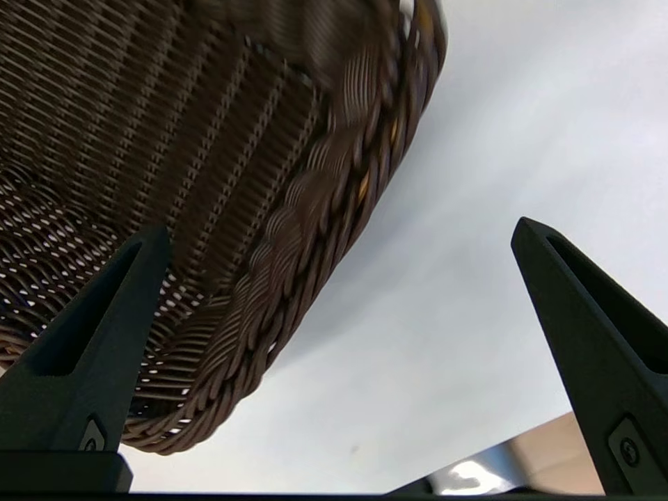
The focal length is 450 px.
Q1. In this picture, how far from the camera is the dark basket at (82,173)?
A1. 26.4 cm

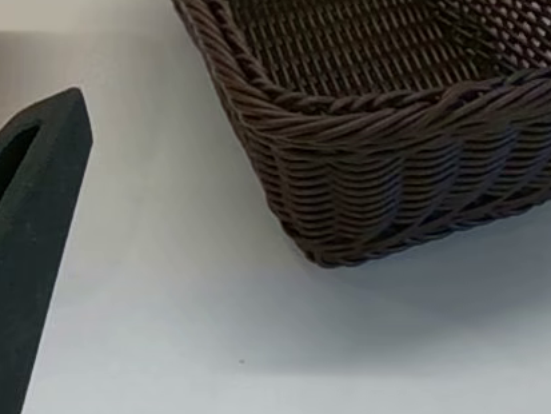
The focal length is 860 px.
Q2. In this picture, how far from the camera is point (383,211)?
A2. 32.5 cm

